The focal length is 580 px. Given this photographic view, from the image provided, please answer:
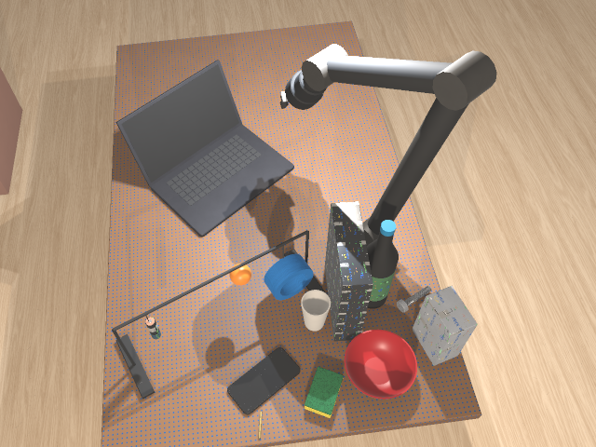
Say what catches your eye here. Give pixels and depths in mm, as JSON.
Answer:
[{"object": "sponge", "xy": [323, 392], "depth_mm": 1272}, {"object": "box", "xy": [443, 325], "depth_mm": 1214}, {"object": "ball", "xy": [240, 276], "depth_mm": 1254}]

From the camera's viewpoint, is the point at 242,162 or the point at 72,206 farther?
the point at 72,206

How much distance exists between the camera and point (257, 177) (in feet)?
5.351

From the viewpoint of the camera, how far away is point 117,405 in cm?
127.3

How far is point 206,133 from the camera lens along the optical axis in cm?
167.2

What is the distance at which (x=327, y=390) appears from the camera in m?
1.274

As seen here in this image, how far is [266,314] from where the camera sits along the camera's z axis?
1.406 m

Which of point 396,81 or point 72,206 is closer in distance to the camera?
point 396,81

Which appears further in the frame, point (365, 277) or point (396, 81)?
point (365, 277)

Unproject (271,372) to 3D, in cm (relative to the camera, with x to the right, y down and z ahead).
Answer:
(-6.0, 33.9, 131.4)

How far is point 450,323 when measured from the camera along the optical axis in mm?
1212

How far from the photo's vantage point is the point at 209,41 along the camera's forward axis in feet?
6.511

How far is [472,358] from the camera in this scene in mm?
2019

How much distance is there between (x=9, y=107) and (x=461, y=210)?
1995mm

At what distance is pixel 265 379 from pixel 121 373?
1.093 feet

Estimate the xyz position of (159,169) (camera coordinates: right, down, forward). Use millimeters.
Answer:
(-387, -153, 1609)

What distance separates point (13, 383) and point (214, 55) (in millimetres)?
1311

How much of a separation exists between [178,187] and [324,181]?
411 millimetres
